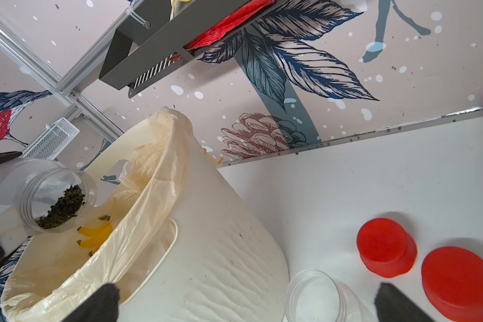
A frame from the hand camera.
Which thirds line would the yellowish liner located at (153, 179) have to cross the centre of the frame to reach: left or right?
Right

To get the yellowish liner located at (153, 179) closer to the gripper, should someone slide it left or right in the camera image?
Right

